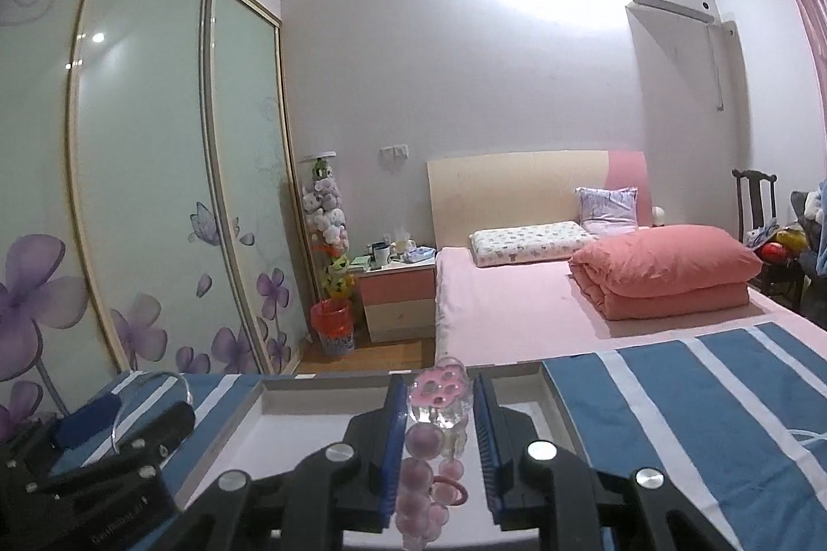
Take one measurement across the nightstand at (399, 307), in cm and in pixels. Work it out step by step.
Actual size ≈ 47.3 cm
Edge pixels: (394, 261), (403, 339)
Size in pixels = sqrt((403 - 394)^2 + (339 - 261)^2) = 79 px
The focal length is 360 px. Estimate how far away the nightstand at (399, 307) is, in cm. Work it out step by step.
Distance from the camera = focal length * actual size / size in pixels = 360 * 47.3 / 79 = 215.5 cm
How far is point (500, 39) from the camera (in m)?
1.854
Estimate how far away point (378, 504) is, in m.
0.062
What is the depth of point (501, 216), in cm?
216.3
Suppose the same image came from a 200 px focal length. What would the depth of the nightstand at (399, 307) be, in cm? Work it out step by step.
Distance from the camera = focal length * actual size / size in pixels = 200 * 47.3 / 79 = 119.7 cm
